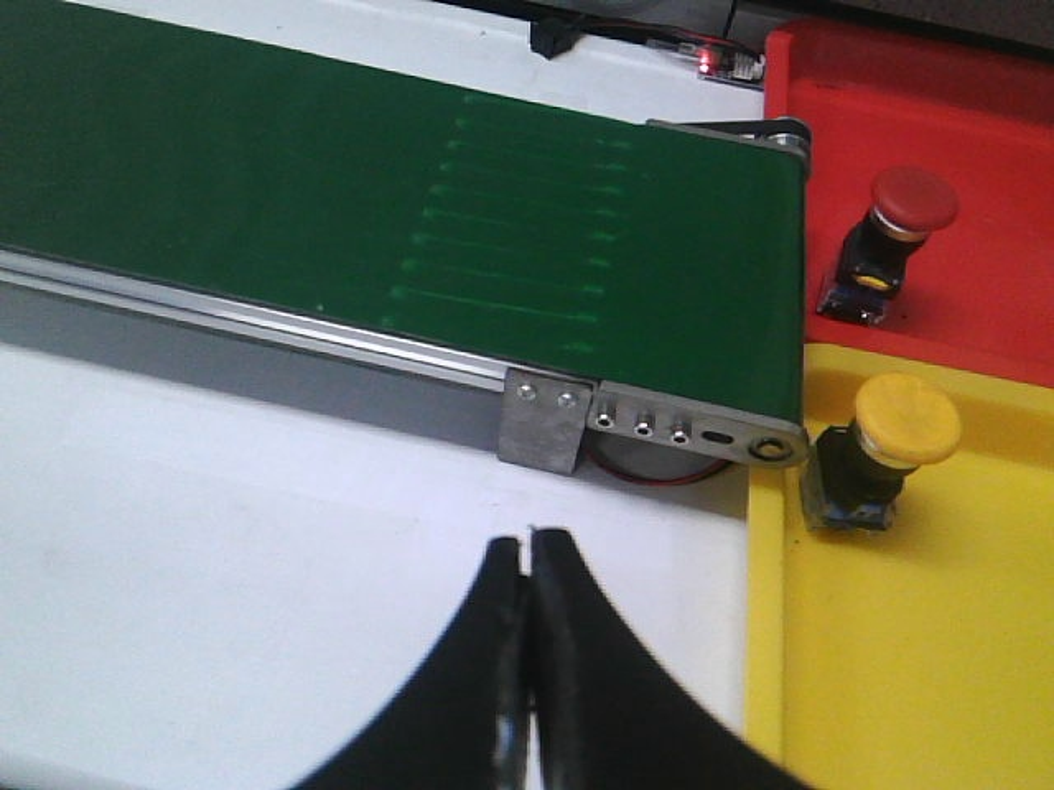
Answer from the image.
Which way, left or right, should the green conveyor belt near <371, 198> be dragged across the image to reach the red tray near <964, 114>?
right
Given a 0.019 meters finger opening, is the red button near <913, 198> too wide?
yes
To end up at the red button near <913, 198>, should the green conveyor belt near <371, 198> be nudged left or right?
right
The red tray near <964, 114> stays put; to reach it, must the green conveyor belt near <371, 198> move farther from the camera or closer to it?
farther
